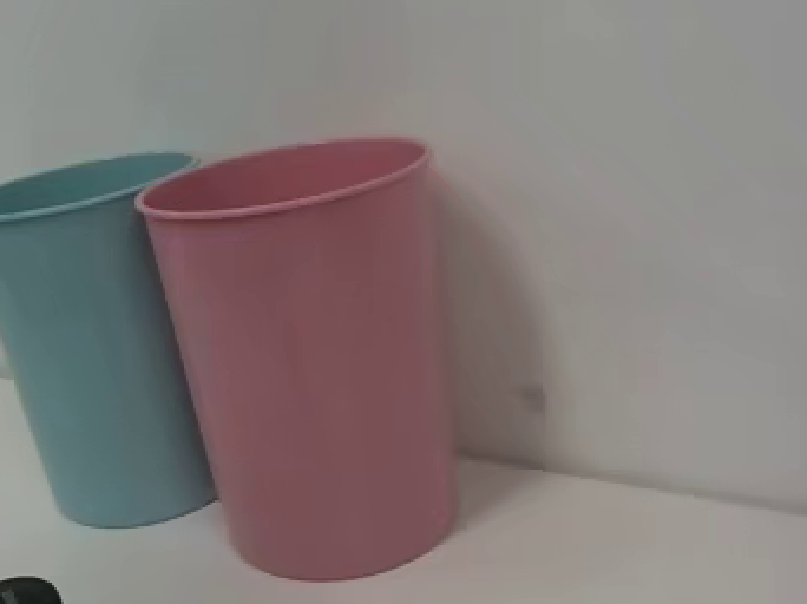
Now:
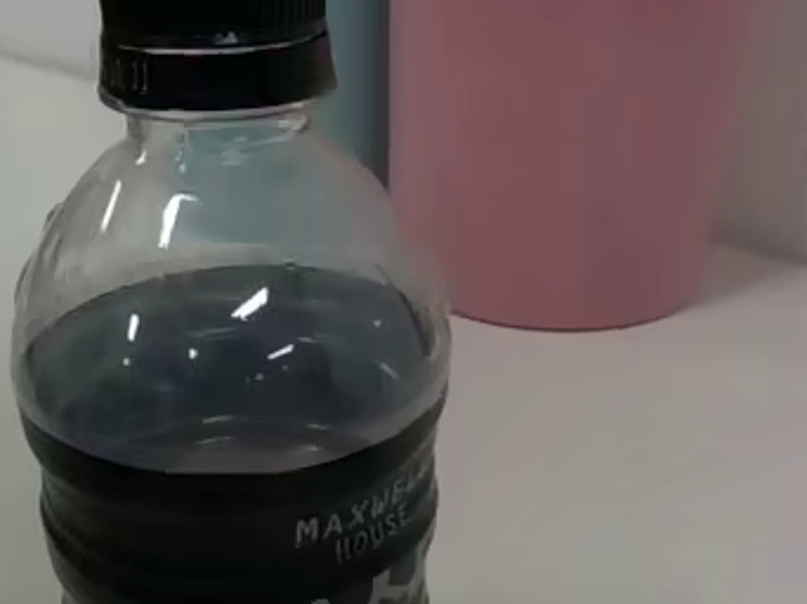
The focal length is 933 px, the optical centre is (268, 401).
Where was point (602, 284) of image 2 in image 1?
[378, 539]
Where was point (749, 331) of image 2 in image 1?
[495, 548]
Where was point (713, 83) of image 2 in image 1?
[417, 390]
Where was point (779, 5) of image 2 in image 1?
[469, 295]
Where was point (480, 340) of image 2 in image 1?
[298, 599]
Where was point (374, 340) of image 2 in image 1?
out of view
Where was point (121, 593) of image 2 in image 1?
out of view
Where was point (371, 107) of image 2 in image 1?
[190, 416]
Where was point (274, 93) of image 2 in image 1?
out of view
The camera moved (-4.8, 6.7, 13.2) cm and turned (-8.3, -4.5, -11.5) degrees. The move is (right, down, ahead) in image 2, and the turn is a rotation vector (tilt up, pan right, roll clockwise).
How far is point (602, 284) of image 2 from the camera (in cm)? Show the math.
In image 1: (378, 539)
Lens distortion: small
With the camera's turn undone = (378, 539) rotated by (8.3, 4.5, 11.5) degrees = (435, 431)
Shift in x = 435 - 602 = -167 px
Pixels from centre = 435 - 268 = 167 px
Depth = (focal length * move right - pixels from centre * move ahead) / shift = (933 * (-4.8) - 167 * 13.2) / (-167) = (-4478.4 - 2204.4) / (-167) = -6682.8 / (-167) = 40.0 cm
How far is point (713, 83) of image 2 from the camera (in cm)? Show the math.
In image 1: (417, 390)
Lens distortion: small
With the camera's turn undone = (417, 390) rotated by (8.3, 4.5, 11.5) degrees = (508, 292)
Shift in y = 292 - 83 = 209 px
Pixels from centre = 292 - 401 = -109 px
Depth = (focal length * move down - pixels from centre * move ahead) / shift = (933 * 6.7 - (-109) * 13.2) / 209 = (6251.1 - (-1438.8)) / 209 = 7689.9 / 209 = 36.8 cm
